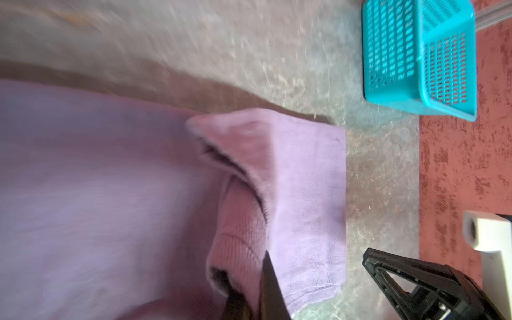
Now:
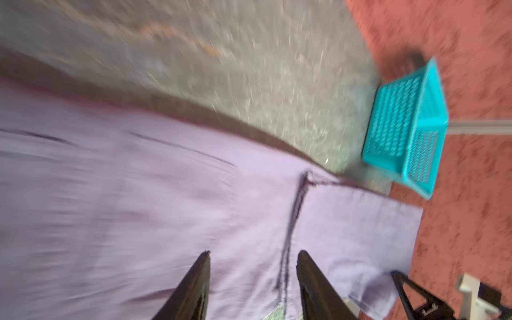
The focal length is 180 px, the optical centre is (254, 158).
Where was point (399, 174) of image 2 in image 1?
[418, 99]
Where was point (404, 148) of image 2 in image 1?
[415, 63]
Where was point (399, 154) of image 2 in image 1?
[410, 73]
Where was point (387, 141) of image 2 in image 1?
[390, 64]
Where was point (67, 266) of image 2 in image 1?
out of view
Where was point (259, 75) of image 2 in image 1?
[171, 33]
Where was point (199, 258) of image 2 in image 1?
on the gripper
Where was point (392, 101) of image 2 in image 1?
[383, 12]
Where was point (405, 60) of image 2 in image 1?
out of view
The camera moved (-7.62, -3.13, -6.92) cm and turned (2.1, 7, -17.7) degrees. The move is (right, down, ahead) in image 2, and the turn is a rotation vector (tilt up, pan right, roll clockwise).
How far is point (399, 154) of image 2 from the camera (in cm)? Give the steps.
In image 1: (410, 73)
Lens distortion: small, but non-square pixels can throw off triangulation
Depth by eye ≈ 38.9 cm
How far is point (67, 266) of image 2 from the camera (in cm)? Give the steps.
In image 1: out of view, so can't triangulate
Depth by eye ≈ 14.5 cm
